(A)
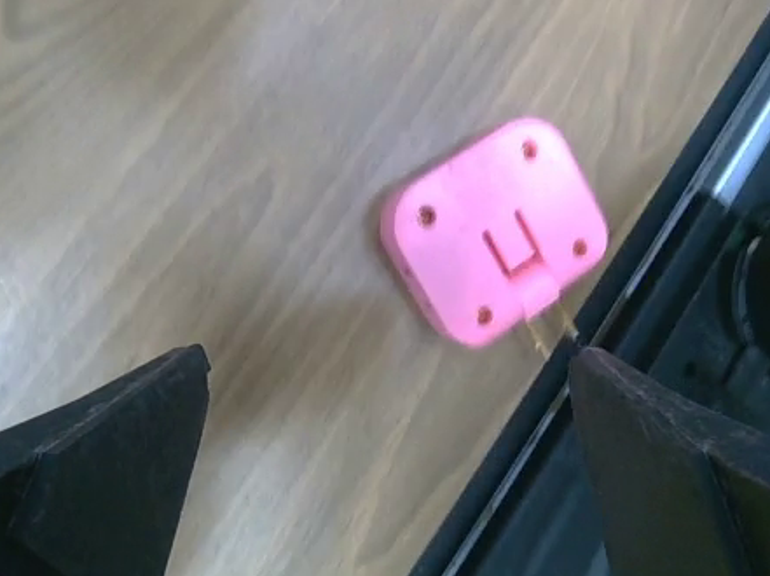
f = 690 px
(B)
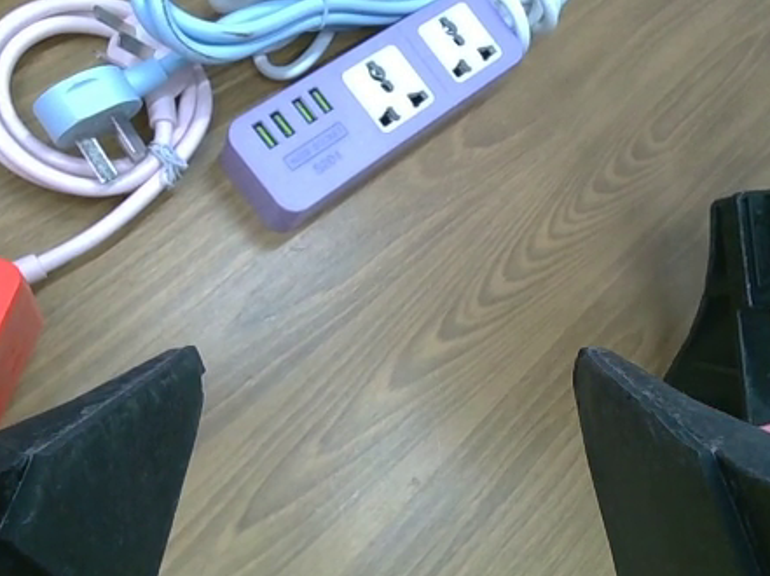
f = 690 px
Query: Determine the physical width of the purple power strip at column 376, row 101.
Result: 5.1 cm
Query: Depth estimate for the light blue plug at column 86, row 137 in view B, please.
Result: 26.1 cm
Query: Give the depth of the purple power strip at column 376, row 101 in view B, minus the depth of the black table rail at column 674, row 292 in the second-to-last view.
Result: 6.0 cm
